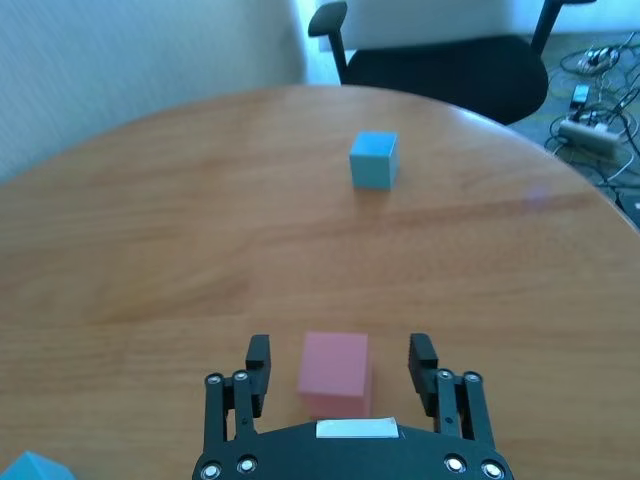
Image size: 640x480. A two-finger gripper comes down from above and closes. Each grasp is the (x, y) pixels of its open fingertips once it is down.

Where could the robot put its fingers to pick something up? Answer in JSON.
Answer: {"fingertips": [[343, 167], [410, 171]]}

